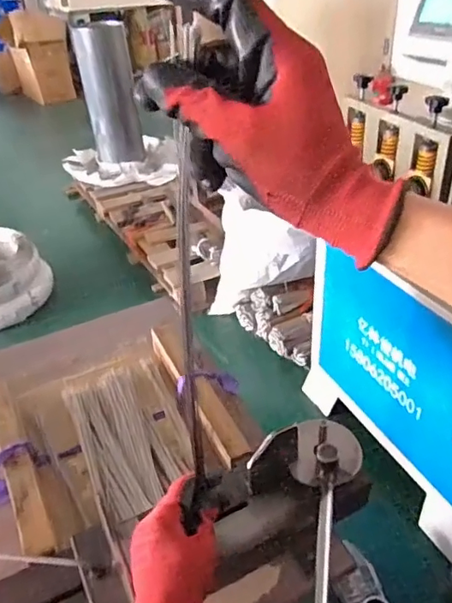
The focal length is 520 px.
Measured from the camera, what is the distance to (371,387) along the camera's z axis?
4.212 ft

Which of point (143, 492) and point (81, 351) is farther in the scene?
point (81, 351)

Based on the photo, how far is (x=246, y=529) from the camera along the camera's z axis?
0.568 metres

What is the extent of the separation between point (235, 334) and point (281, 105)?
5.276 feet

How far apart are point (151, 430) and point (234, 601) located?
0.371 metres

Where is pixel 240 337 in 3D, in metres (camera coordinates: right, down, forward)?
(0.057, 0.128, 1.845)

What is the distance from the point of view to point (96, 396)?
75.9 cm

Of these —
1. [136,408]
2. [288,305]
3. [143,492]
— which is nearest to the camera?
[143,492]

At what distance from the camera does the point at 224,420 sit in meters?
0.672

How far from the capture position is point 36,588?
0.525 metres

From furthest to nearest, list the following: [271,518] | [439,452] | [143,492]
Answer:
[439,452]
[143,492]
[271,518]

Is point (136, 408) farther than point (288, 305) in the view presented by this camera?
No

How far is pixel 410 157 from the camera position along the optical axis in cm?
108.4

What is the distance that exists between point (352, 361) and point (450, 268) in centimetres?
109.1

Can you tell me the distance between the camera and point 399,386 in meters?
1.179

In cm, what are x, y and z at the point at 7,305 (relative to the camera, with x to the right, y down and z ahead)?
(-74.8, 1.4, 187.4)

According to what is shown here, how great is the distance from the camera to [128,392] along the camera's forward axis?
29.93 inches

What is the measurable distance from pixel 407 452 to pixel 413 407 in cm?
13.6

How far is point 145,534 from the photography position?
0.463 metres

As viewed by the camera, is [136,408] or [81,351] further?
[81,351]

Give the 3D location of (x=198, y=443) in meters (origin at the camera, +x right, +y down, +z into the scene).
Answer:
(-0.024, 0.128, 0.477)

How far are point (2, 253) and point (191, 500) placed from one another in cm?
164.4

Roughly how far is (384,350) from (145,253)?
1.141 m
